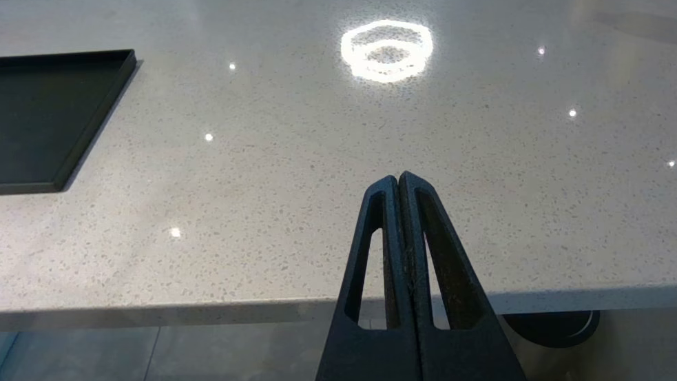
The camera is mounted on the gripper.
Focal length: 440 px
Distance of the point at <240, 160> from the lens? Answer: 45.1 centimeters
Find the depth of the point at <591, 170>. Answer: 39.3 centimeters
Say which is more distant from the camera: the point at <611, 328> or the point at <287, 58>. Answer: the point at <611, 328>
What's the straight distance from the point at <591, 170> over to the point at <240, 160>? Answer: 33.8 centimeters
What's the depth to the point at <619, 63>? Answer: 50.0 centimeters
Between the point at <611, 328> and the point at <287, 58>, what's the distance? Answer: 79.4 centimeters
